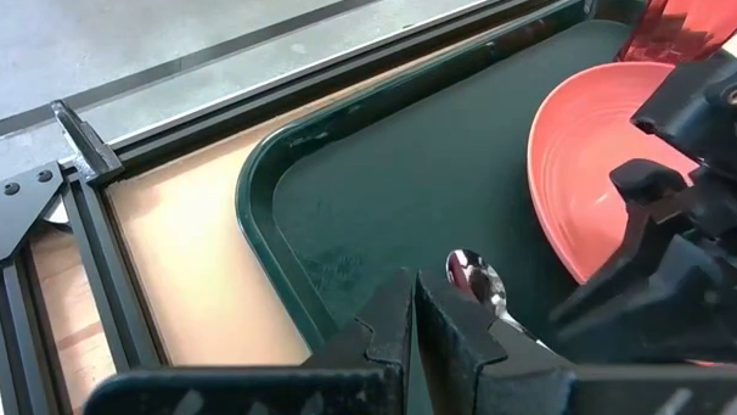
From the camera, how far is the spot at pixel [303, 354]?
26.1 centimetres

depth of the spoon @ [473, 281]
27.0 centimetres

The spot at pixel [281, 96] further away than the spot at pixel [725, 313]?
Yep

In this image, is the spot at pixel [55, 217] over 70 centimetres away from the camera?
Nope

